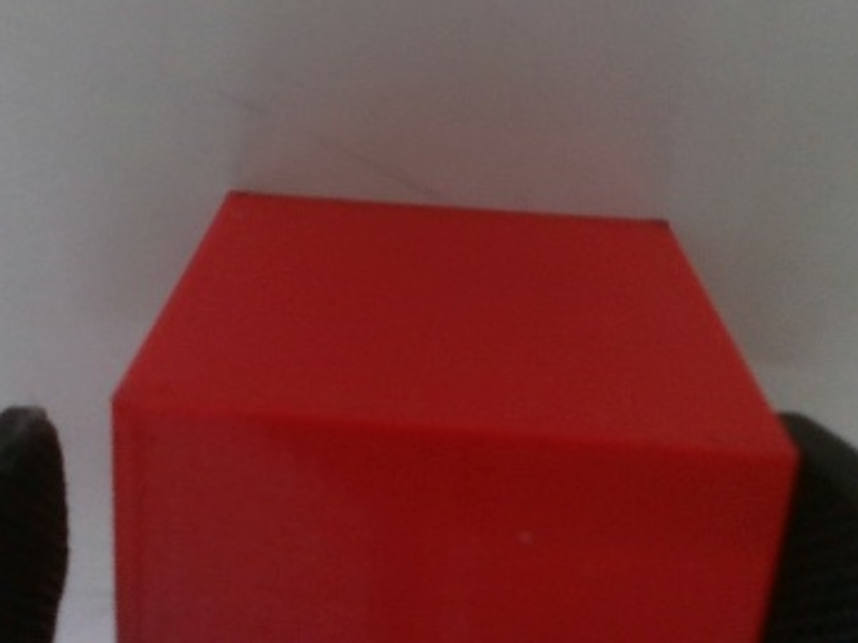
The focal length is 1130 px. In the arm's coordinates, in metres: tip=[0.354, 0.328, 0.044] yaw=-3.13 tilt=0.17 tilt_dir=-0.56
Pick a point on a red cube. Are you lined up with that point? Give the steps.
Red cube: at (446, 421)
Where the gripper would land: (396, 496)
Gap right in the picture ≈ 0.005 m
Gap up in the picture ≈ 0.021 m
Picture right, in the arm's axes = (cos(yaw), sin(yaw)) = (cos(-3.13), sin(-3.13)) = (-1.000, -0.012)
Picture up, in the arm's axes = (-sin(yaw), cos(yaw)) = (0.012, -1.000)
Move = gap right × picture right + gap up × picture up = 0.005 × (-1.000, -0.012) + 0.021 × (0.012, -1.000) = (-0.005, -0.021) m
Goal = tip + move = (0.354, 0.328) + (-0.005, -0.021) = (0.349, 0.307) m
Distance to move = √((-0.005)² + (-0.021)²) = 0.022 m
Lined up (within 0.02 m)? 0.022 ≥ 0.02, so no
